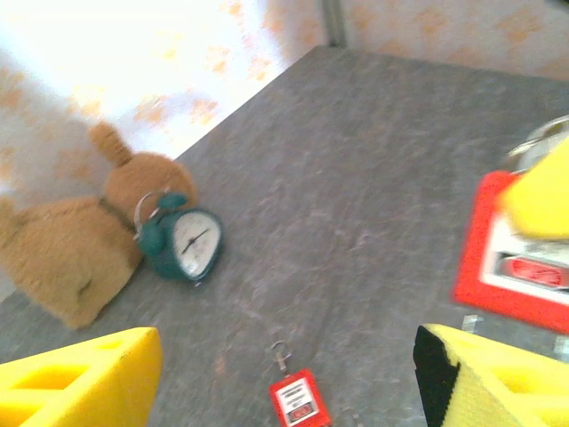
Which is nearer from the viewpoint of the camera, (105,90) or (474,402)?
(474,402)

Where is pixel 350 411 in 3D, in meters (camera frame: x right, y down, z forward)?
(0.060, 0.167, 0.294)

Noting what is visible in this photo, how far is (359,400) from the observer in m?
0.297

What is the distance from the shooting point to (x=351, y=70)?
2.076ft

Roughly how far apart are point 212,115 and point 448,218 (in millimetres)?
438

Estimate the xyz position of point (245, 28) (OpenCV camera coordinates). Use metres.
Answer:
(-0.060, -0.325, 0.609)

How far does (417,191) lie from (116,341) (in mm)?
399

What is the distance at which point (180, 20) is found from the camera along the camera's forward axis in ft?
1.731

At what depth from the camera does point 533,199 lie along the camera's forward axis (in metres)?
0.103

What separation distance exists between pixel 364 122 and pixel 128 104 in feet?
1.171

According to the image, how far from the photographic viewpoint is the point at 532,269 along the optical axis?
0.104m

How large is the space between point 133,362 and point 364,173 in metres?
0.421

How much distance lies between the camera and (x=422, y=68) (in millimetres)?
574

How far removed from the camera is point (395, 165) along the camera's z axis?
0.456 metres

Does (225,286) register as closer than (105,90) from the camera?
Yes

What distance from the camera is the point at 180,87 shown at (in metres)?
0.571

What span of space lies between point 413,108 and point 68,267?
0.498 metres

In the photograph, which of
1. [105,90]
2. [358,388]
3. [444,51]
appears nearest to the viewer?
[358,388]

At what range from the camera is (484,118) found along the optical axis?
0.463 m

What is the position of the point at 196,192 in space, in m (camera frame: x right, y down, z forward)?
(-0.127, -0.033, 0.536)

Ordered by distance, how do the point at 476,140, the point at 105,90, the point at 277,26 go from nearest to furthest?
the point at 476,140, the point at 105,90, the point at 277,26

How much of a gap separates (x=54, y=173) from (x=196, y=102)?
0.805ft

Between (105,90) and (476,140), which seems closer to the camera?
(476,140)
